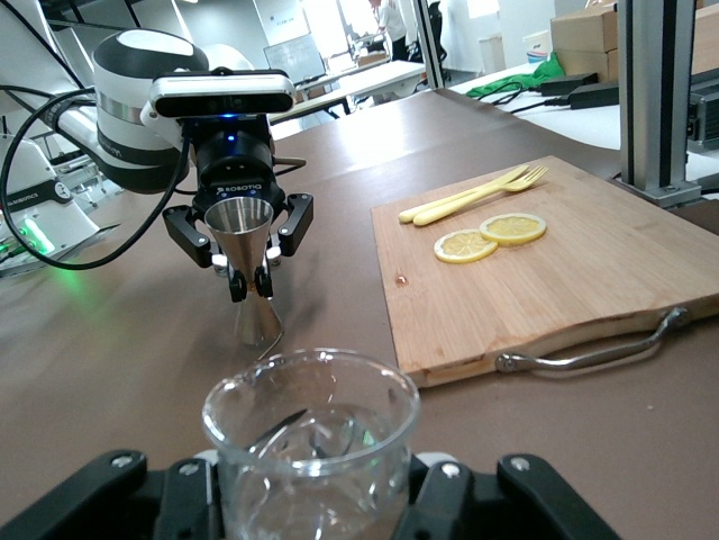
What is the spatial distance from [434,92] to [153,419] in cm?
134.5

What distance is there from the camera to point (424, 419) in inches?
10.26

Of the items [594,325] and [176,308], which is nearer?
[594,325]

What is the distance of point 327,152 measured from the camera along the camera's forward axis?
1.07 metres

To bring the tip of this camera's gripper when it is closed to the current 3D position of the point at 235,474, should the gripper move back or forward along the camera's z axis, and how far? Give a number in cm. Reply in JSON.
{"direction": "back", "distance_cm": 4.9}

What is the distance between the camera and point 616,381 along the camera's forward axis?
24.3cm

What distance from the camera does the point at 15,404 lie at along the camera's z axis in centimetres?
42.3

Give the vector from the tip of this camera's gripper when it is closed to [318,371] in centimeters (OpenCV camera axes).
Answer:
(-0.7, -2.0, 0.8)

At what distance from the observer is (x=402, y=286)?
36.8 cm

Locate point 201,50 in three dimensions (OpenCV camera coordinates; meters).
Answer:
(-0.159, -0.219, 0.427)

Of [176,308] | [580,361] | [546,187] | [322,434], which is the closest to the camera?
[322,434]

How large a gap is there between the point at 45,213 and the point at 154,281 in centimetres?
48.6

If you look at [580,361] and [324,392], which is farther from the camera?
[580,361]

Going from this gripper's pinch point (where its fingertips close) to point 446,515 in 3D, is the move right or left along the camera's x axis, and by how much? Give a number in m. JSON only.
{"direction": "right", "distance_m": 0.029}

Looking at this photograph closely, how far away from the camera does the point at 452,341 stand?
11.29 inches

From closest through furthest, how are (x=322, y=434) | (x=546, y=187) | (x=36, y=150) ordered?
(x=322, y=434) < (x=546, y=187) < (x=36, y=150)

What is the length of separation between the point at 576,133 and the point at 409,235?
1.248 ft

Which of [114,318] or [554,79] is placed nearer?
[114,318]

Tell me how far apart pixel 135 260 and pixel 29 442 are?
16.85 inches

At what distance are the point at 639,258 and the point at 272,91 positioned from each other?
0.30 meters

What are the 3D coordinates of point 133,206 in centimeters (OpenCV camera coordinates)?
(-64.4, -18.4, 121.3)

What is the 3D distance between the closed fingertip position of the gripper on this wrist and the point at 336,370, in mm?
22

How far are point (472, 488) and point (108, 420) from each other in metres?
0.35

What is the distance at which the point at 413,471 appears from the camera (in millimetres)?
120

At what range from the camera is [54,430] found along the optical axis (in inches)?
14.35

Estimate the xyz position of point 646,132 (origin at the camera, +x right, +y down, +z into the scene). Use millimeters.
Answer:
(255, -125, 387)

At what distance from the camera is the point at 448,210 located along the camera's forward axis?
464 millimetres
